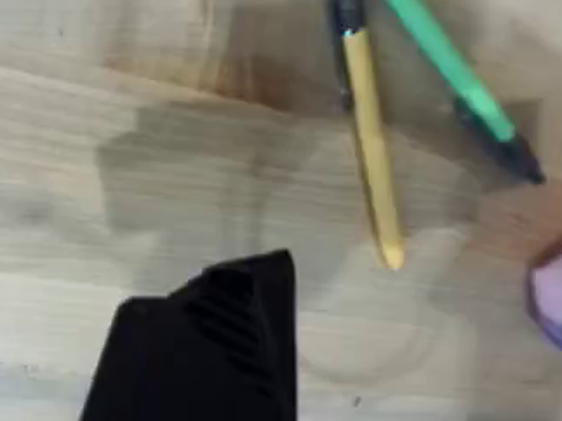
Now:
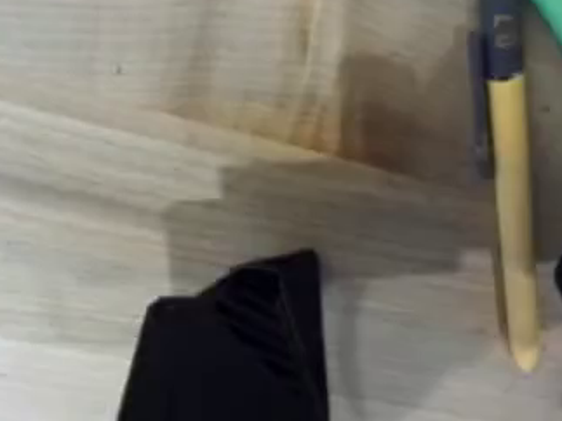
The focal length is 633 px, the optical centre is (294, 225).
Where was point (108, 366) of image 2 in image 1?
[57, 289]
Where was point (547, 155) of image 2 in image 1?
[390, 93]
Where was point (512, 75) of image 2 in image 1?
[357, 30]
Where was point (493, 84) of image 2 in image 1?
[345, 38]
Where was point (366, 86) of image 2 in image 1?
[252, 42]
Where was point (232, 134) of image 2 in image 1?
[152, 82]
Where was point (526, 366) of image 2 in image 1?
[394, 266]
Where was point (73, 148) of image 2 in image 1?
[25, 97]
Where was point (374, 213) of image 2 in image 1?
[267, 144]
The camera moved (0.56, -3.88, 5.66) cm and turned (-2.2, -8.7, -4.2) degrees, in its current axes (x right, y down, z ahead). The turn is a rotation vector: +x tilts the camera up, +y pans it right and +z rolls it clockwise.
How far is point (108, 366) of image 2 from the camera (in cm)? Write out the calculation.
Match in image 1: (57, 289)
Lens distortion: small
Corrected for the turn = (57, 289) rotated by (2.2, 8.7, 4.2) degrees = (159, 249)
Disparity in y = 249 - 366 = -117 px
Pixels from centre = 249 - 225 = 24 px
Depth = (focal length * move down - pixels from centre * move ahead) / disparity = (633 * (-3.88) - 24 * 5.66) / (-117) = (-2456.04 - 135.84) / (-117) = -2591.88 / (-117) = 22.2 cm
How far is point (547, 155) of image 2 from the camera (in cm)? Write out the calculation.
Match in image 1: (390, 93)
Lens distortion: small
Corrected for the turn = (390, 93) rotated by (2.2, 8.7, 4.2) degrees = (504, 73)
Disparity in y = 73 - 155 = -82 px
Pixels from centre = 73 - 225 = -152 px
Depth = (focal length * move down - pixels from centre * move ahead) / disparity = (633 * (-3.88) - (-152) * 5.66) / (-82) = (-2456.04 - (-860.32)) / (-82) = -1595.72 / (-82) = 19.5 cm
